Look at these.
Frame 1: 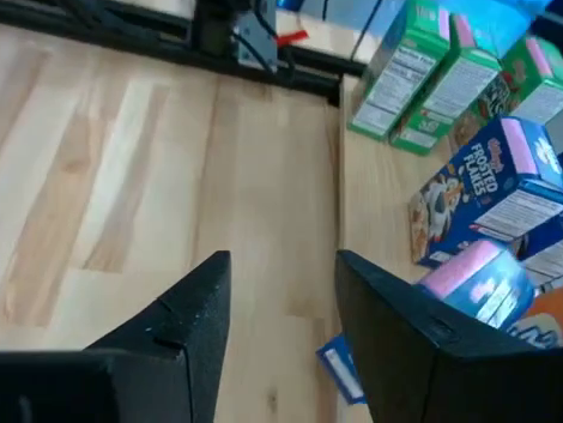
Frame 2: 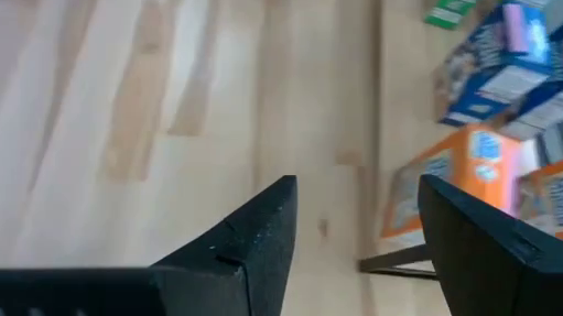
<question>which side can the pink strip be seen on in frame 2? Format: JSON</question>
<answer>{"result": "right"}</answer>
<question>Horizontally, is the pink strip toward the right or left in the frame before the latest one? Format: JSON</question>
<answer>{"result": "right"}</answer>
